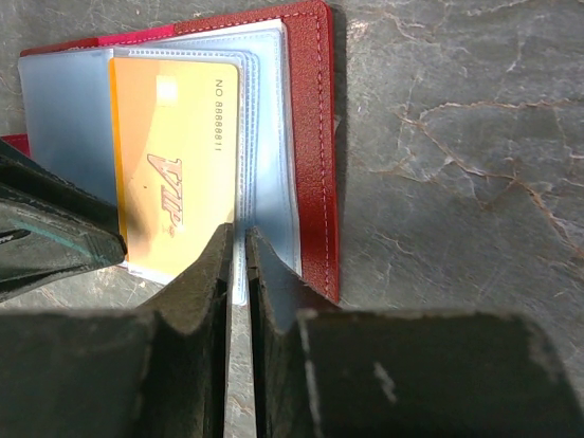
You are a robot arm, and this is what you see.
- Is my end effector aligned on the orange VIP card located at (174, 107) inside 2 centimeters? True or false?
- false
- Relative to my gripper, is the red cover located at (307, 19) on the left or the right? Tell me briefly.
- Hmm, right.
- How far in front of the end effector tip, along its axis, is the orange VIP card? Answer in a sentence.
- It's 3.5 centimeters.
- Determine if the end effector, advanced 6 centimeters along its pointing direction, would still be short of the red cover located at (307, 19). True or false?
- false
